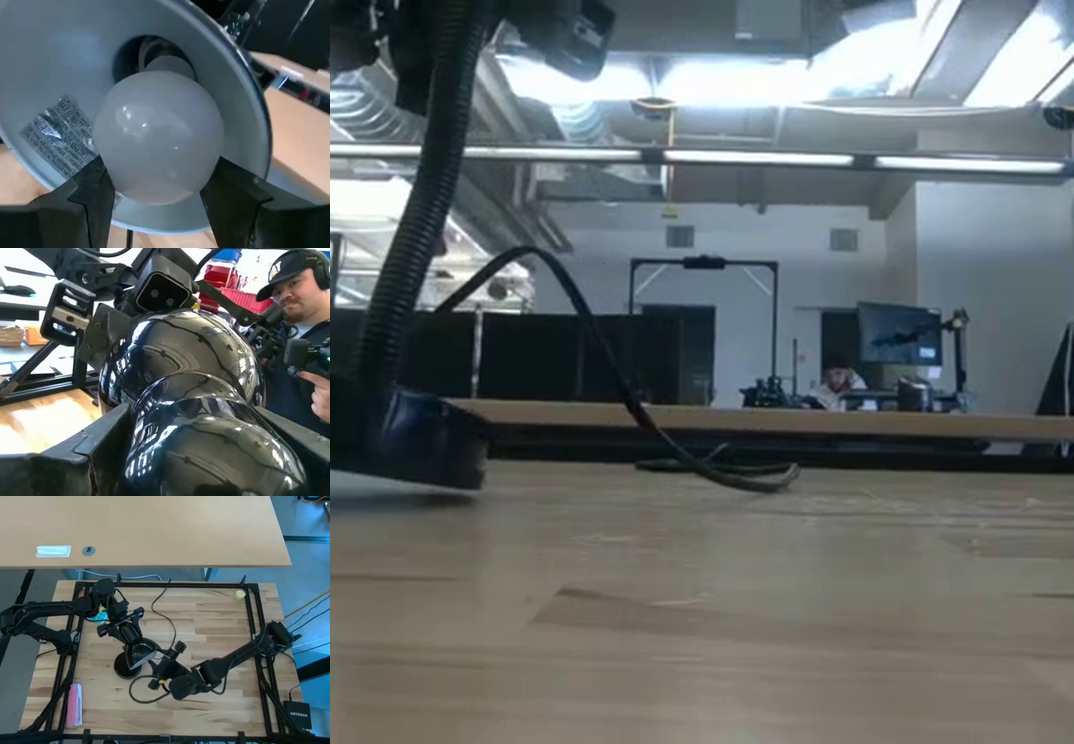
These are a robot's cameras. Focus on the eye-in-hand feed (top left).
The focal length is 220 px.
The lateral offset of the white frosted lightbulb at (158, 137) from the gripper fingertips is 0.4 cm left.
In the camera picture, the jaws need to travel toward the white frosted lightbulb at (158, 137) by going up.
